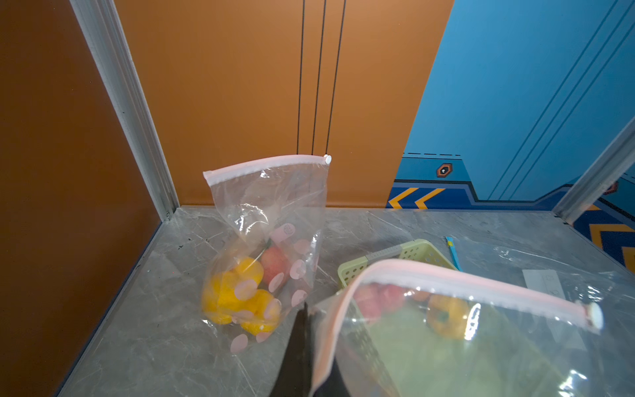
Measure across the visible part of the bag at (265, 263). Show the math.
Physical size ≈ 25.5 cm
Edges: (264, 340), (267, 158)
Size in pixels = √((267 − 264)² + (340 − 158)²) = 182 px
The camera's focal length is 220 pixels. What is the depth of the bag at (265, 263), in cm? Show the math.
Distance from the camera = focal length × physical size ÷ size in pixels = 220 × 25.5 ÷ 182 = 30.8 cm
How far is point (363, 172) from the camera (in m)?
0.60
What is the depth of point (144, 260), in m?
0.47
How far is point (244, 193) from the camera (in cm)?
26.7
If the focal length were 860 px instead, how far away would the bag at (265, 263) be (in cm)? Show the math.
Distance from the camera = focal length × physical size ÷ size in pixels = 860 × 25.5 ÷ 182 = 120.5 cm
